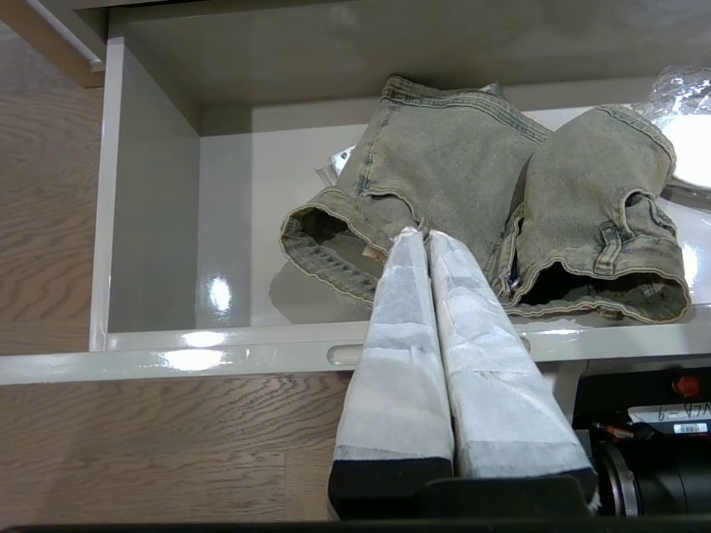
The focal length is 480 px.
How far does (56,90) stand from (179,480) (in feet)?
2.849

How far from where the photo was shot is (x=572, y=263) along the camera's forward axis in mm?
320

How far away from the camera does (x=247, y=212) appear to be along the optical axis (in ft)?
1.790

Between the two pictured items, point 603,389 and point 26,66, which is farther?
point 26,66

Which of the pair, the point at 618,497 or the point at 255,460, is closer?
the point at 618,497

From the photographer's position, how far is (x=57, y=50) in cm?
45.3

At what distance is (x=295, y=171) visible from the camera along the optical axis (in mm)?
549

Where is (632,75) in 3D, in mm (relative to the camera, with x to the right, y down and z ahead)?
(303, -210, 512)

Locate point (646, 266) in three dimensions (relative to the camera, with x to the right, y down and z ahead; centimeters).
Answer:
(18.3, 0.0, 29.2)

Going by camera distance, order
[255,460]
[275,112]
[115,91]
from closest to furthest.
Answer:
1. [115,91]
2. [275,112]
3. [255,460]

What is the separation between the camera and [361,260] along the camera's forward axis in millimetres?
418

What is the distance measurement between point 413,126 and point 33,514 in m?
0.982

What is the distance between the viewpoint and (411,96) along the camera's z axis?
20.05 inches

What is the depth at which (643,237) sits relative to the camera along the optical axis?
1.035 feet

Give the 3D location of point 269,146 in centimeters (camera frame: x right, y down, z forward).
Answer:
(-9.6, -13.6, 55.9)

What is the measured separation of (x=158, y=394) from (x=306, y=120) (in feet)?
2.049

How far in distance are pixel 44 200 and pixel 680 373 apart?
3.889 ft

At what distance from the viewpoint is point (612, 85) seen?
52.1 centimetres

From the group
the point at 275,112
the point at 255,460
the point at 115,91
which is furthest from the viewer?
the point at 255,460

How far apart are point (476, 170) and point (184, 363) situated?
12.43 inches

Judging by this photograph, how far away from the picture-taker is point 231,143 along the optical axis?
1.857 feet

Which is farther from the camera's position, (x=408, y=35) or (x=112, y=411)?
(x=112, y=411)

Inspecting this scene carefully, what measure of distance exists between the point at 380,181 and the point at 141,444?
0.733 m
